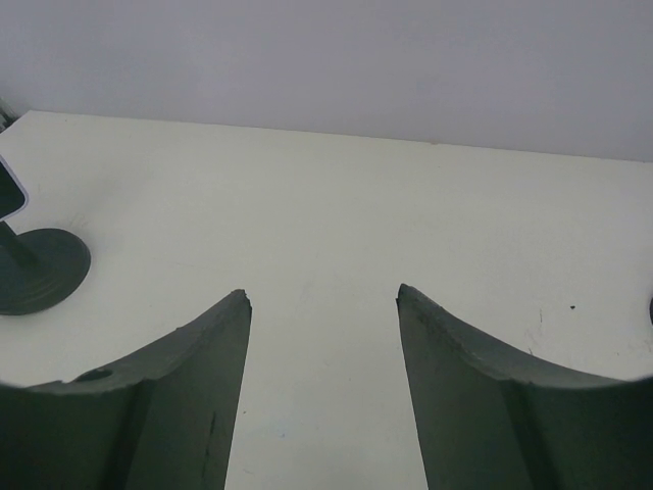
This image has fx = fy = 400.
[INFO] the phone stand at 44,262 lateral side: Left.
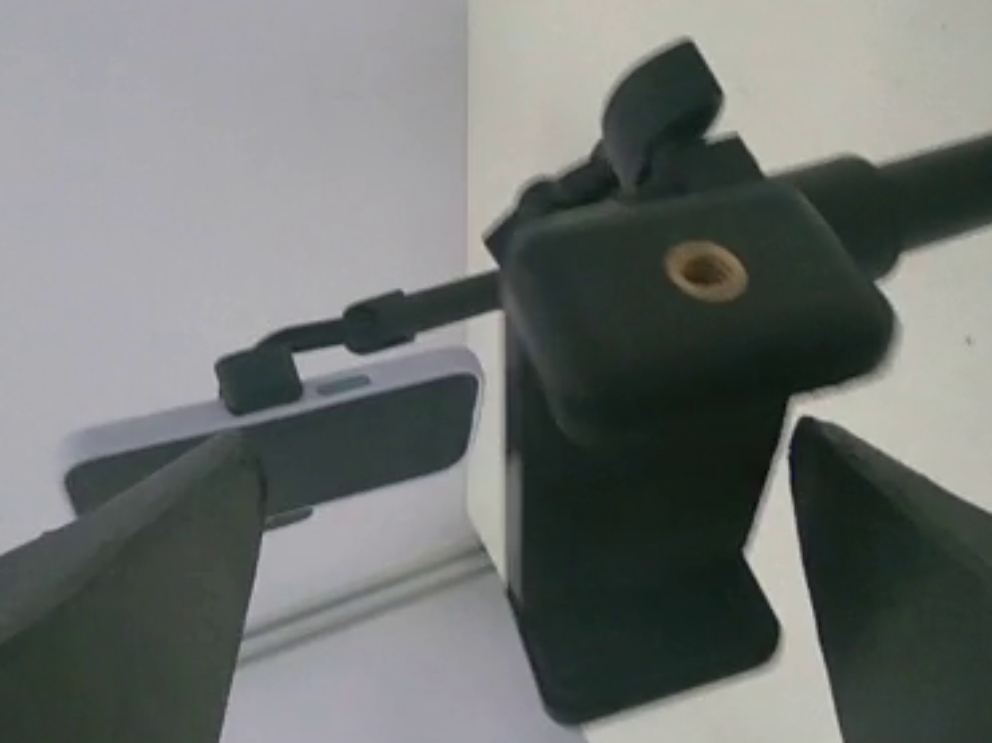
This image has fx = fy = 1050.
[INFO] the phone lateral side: Left.
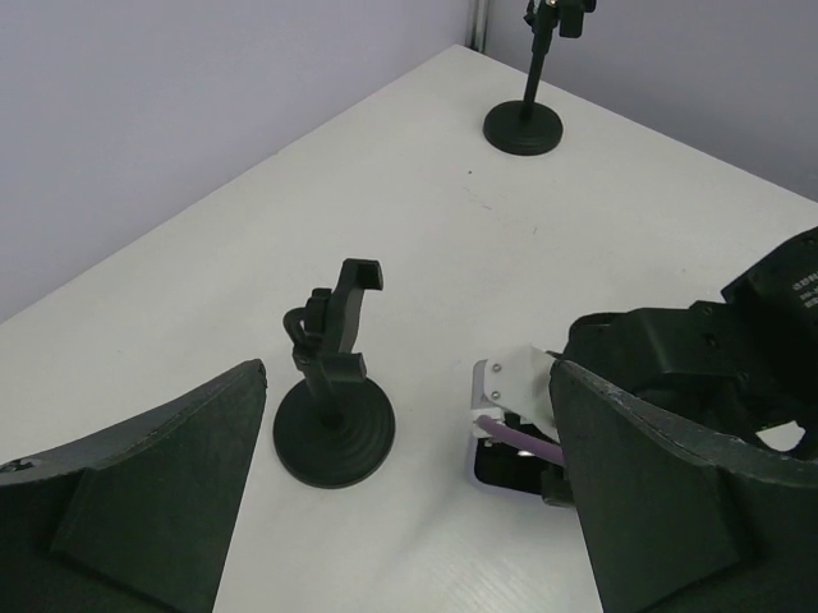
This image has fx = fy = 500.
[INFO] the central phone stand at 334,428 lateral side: Left.
